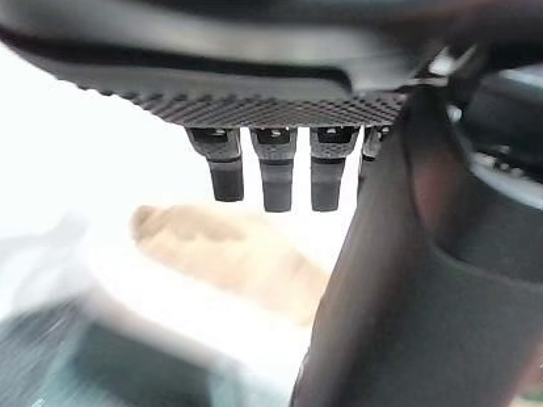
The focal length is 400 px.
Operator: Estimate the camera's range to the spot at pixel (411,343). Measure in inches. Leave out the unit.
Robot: 2.6
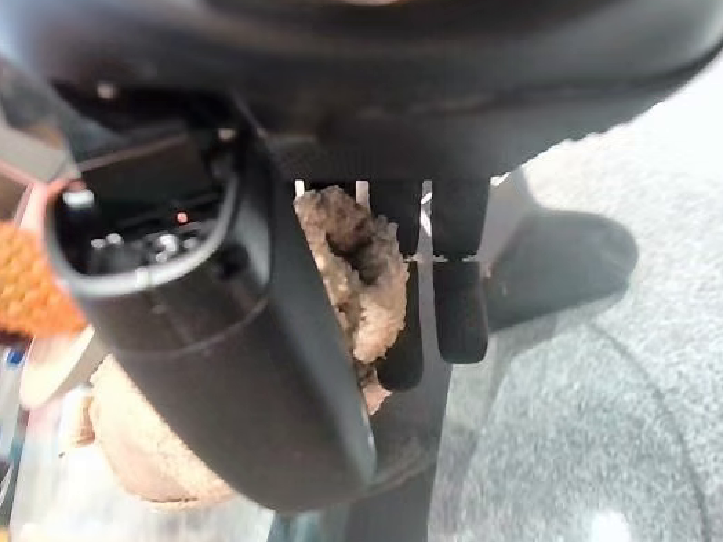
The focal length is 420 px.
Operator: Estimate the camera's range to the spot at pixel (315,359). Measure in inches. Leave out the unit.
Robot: 2.6
